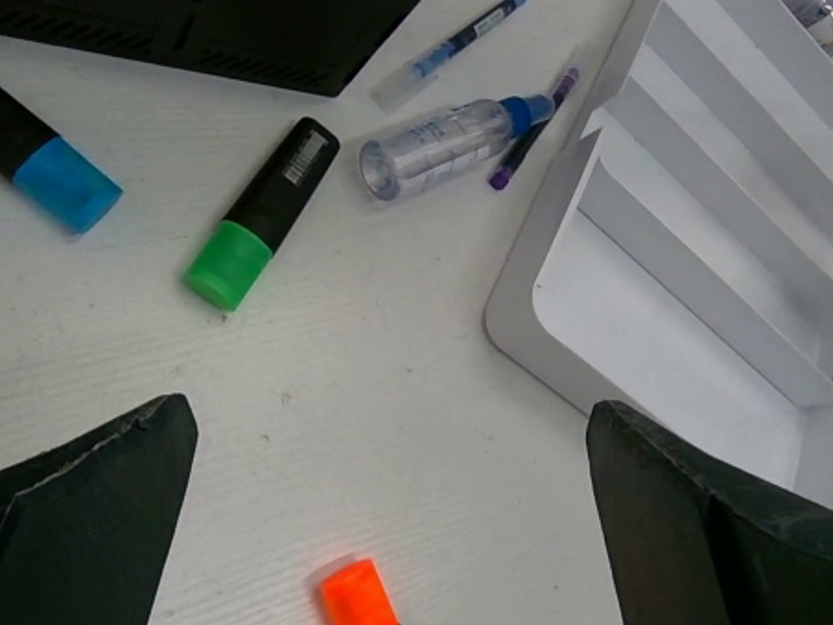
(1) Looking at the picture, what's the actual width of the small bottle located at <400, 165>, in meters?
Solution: 0.033
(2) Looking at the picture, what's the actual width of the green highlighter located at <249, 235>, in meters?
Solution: 0.026
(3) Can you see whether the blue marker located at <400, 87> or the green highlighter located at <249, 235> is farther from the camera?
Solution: blue marker
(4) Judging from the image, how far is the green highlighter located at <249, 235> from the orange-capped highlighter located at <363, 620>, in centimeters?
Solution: 17.3
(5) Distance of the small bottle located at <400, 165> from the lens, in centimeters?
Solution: 35.0
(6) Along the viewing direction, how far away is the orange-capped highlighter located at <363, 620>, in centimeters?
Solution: 30.8
